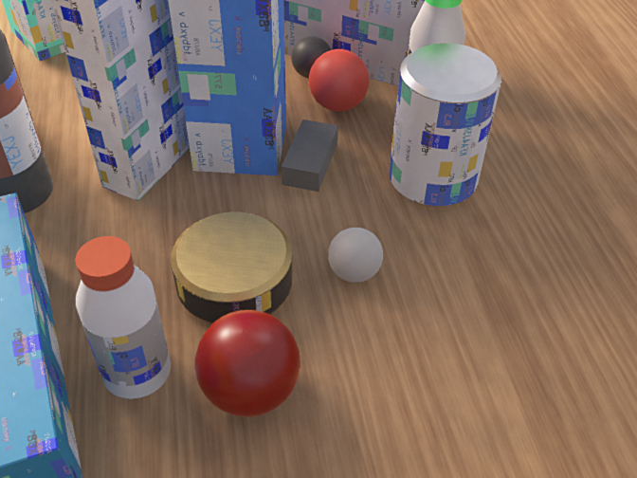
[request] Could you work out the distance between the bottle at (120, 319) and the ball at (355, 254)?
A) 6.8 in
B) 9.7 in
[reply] A
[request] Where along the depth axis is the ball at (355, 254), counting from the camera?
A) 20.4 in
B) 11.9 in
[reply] A
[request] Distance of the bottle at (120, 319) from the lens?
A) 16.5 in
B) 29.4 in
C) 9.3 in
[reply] A
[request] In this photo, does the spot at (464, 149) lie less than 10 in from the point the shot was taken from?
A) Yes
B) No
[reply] B
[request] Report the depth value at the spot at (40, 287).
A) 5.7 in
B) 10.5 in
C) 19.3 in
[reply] C
